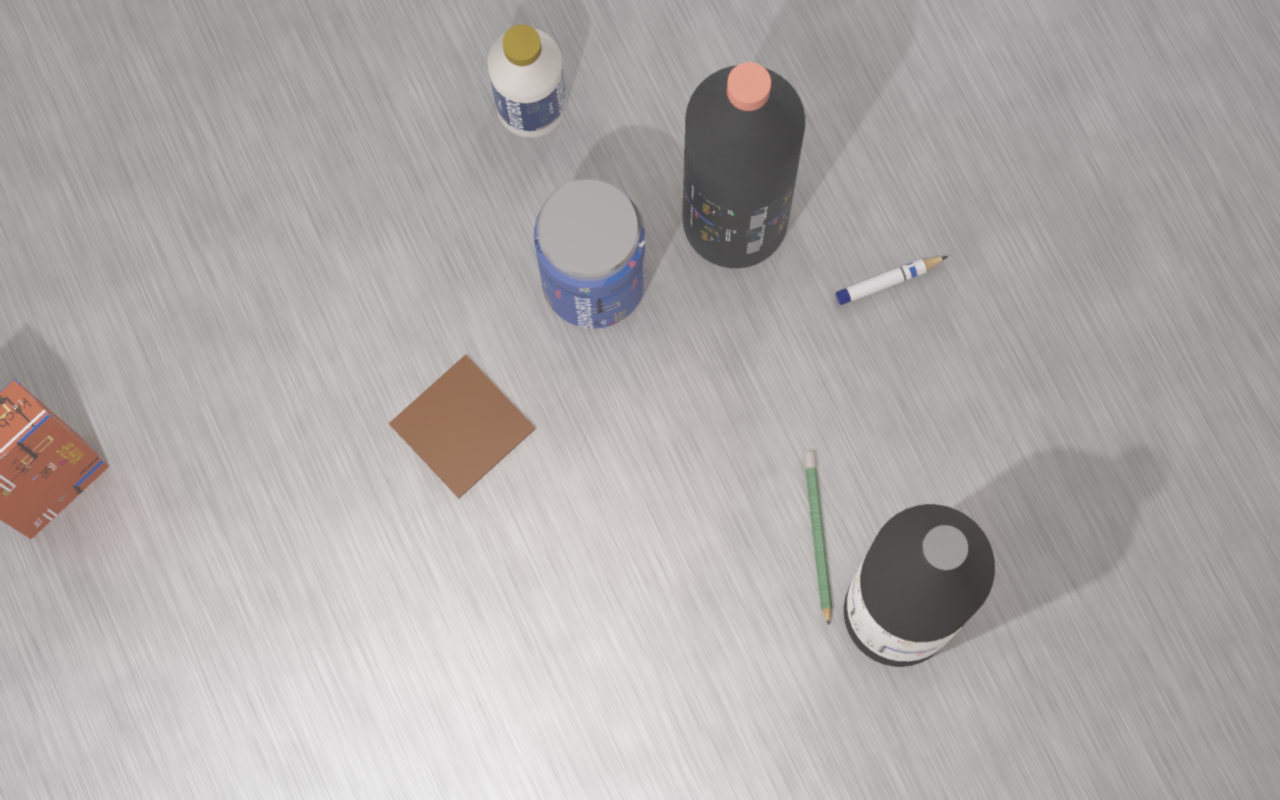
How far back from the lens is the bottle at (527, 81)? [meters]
1.84 m
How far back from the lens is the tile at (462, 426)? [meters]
1.88 m
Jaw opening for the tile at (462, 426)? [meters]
0.08 m
